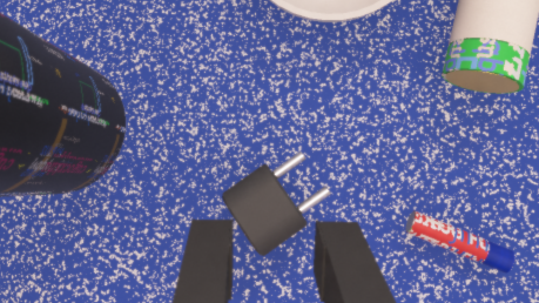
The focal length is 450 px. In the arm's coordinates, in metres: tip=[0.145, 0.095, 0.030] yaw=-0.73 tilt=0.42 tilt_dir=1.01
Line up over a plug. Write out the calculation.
Plug: pixel (269, 206)
Going straight down, the gripper lands at: (275, 232)
Offset right in the picture ≈ -0.003 m
Offset up in the picture ≈ 0.011 m
Picture right, in the arm's axes = (cos(yaw), sin(yaw)) = (cos(-0.73), sin(-0.73)) = (0.745, -0.667)
Picture up, in the arm's axes = (-sin(yaw), cos(yaw)) = (0.667, 0.745)
Move = offset right × picture right + offset up × picture up = -0.003 × (0.745, -0.667) + 0.011 × (0.667, 0.745) = (0.005, 0.010) m
Goal = tip + move = (0.145, 0.095) + (0.005, 0.010) = (0.150, 0.105) m
Length of the move = √(0.005² + 0.010²) = 0.011 m
Already lined up (within 0.02 m)? 0.011 < 0.02, so yes
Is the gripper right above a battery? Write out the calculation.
Battery: pixel (460, 242)
Going straight down, the gripper lands at: (275, 232)
Offset right in the picture ≈ 0.080 m
Offset up in the picture ≈ -0.004 m
Picture right, in the arm's axes = (cos(yaw), sin(yaw)) = (cos(-0.73), sin(-0.73)) = (0.745, -0.667)
Picture up, in the arm's axes = (-sin(yaw), cos(yaw)) = (0.667, 0.745)
Move = offset right × picture right + offset up × picture up = 0.080 × (0.745, -0.667) + (-0.004) × (0.667, 0.745) = (0.057, -0.056) m
Goal = tip + move = (0.145, 0.095) + (0.057, -0.056) = (0.202, 0.039) m
Length of the move = √(0.057² + (-0.056)²) = 0.080 m
Lined up (within 0.02 m)? 0.080 ≥ 0.02, so no
